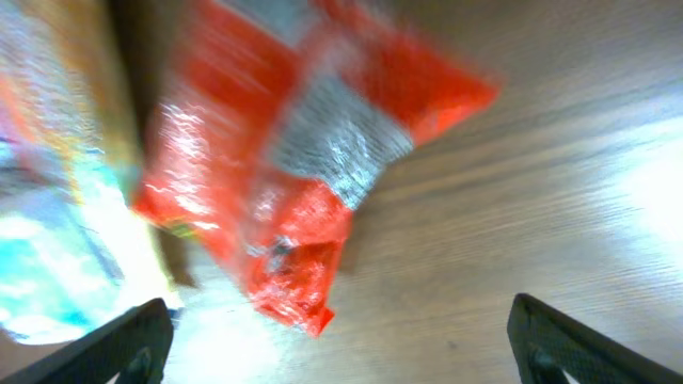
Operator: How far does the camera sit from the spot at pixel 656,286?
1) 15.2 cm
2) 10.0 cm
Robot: 1) 15.2 cm
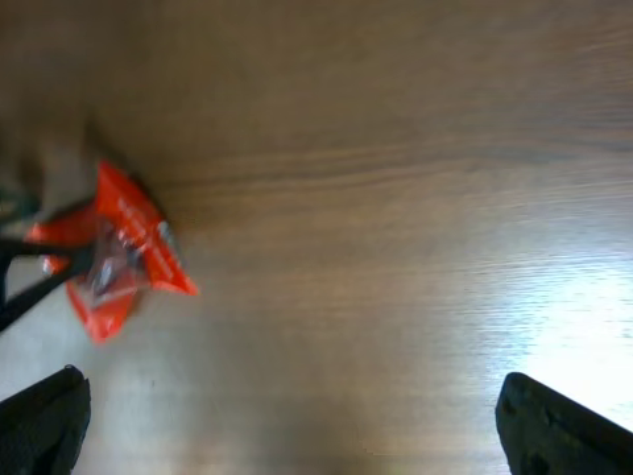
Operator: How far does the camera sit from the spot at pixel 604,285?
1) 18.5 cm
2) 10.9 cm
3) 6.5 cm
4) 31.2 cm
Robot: 4) 31.2 cm
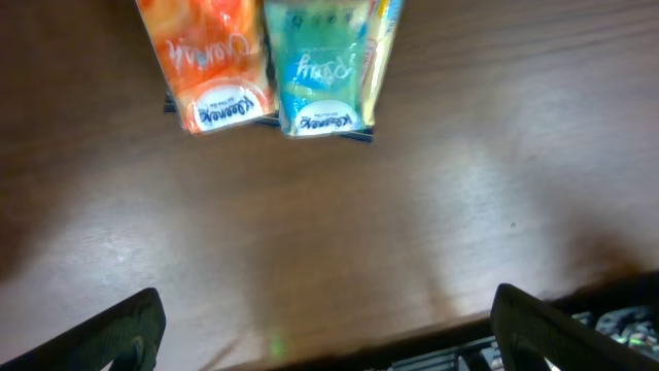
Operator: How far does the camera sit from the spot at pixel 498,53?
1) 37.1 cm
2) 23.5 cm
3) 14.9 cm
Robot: 2) 23.5 cm
